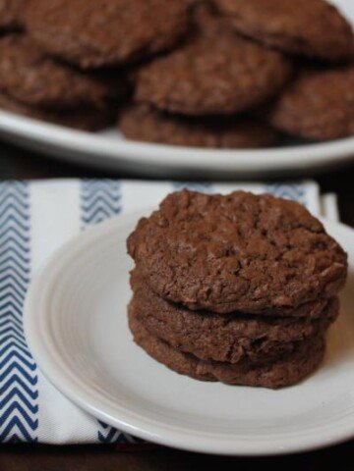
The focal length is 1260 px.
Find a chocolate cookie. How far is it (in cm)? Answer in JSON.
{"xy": [236, 252], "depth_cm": 42.9}
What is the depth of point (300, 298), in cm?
41.8
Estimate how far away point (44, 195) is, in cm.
54.8
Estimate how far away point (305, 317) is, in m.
0.43
